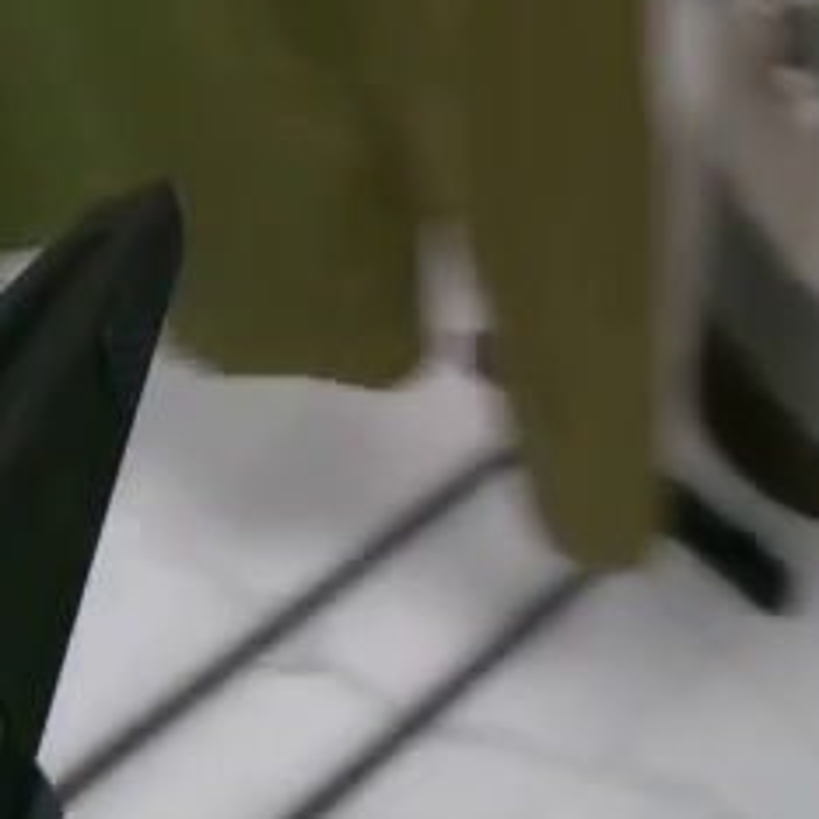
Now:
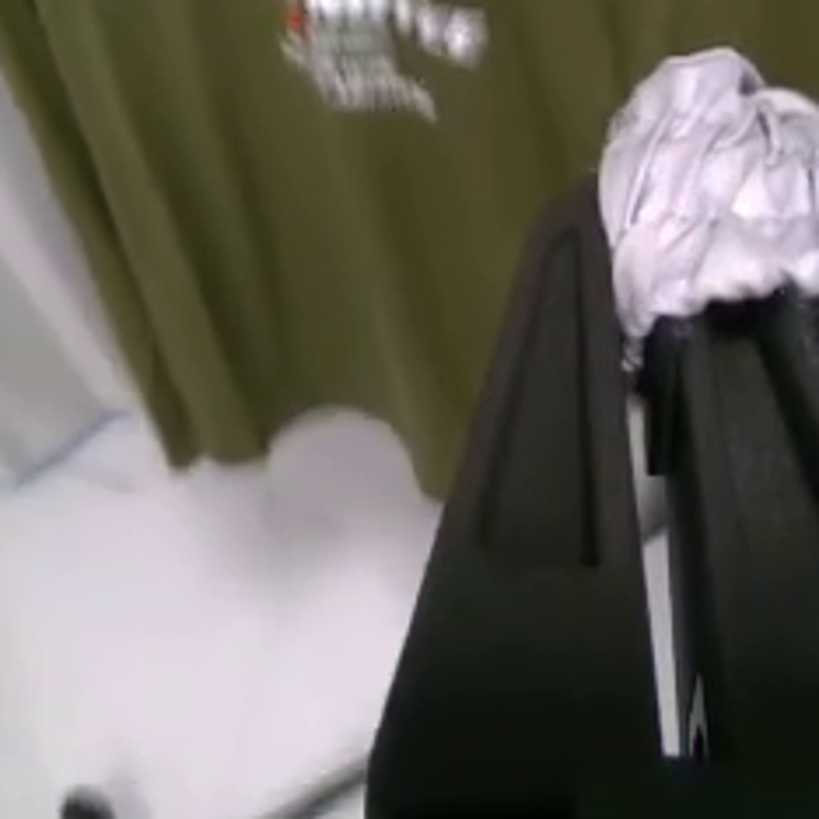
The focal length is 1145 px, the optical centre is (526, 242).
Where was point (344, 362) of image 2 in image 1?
[37, 185]
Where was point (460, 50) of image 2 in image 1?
out of view
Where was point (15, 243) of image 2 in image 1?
out of view
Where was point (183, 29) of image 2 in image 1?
out of view
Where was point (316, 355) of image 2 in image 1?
out of view
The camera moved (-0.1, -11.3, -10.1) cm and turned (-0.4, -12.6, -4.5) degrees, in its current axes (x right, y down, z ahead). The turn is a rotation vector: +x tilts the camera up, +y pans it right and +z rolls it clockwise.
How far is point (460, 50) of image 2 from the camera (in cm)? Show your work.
Same point in image 1: out of view, so can't triangulate
Estimated depth ≈ 50.6 cm
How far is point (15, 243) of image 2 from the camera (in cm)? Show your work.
Same point in image 1: out of view, so can't triangulate
Estimated depth ≈ 118.4 cm
